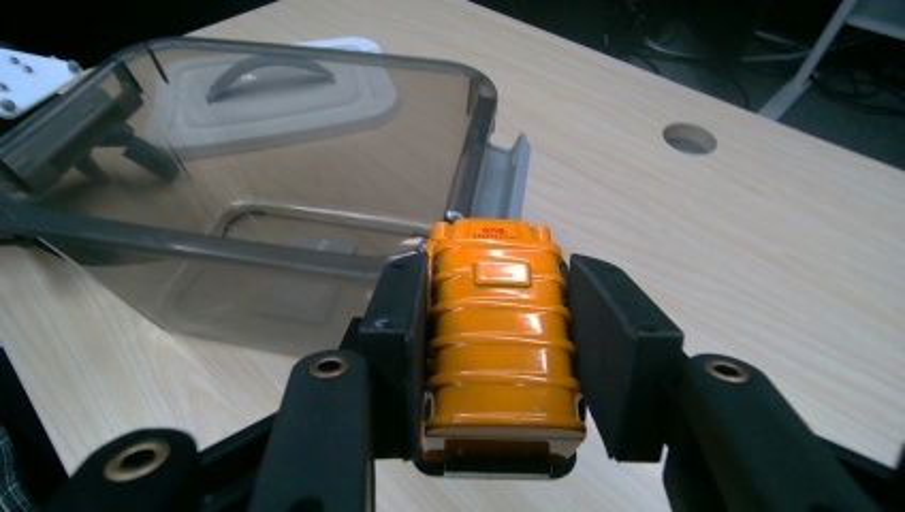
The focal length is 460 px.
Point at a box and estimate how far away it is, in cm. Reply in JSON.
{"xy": [237, 169], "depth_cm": 35.8}
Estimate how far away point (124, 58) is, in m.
0.283
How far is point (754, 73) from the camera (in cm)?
167.6
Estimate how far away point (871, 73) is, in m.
1.688
